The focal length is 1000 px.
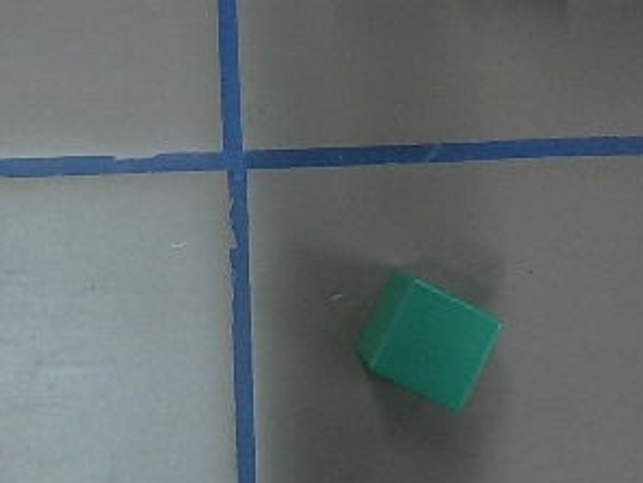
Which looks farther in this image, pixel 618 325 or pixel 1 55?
pixel 618 325

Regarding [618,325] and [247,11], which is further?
[618,325]

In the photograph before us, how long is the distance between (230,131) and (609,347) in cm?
23.3

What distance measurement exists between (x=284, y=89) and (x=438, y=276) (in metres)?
0.128

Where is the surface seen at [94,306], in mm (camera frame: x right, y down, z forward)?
(-121, 35, 530)

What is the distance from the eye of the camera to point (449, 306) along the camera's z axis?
495 mm

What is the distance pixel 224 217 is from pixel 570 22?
0.685ft

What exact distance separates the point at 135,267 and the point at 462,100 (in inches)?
7.65

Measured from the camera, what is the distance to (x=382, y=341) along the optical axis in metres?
0.494

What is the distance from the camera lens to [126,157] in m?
0.524

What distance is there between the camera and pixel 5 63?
0.512 m

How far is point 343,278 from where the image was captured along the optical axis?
0.541 metres

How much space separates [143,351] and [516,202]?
0.213m

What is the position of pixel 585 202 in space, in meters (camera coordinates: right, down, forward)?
(0.139, -0.021, 0.550)

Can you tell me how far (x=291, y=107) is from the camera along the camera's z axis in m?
0.530

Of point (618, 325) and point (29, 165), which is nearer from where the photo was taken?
point (29, 165)

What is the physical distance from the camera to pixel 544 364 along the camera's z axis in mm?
557

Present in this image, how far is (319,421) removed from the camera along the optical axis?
54.8 cm

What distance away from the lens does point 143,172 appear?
52.5 centimetres

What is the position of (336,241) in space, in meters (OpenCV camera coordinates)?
(0.008, 0.000, 0.539)

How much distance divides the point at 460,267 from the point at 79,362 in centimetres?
21.0
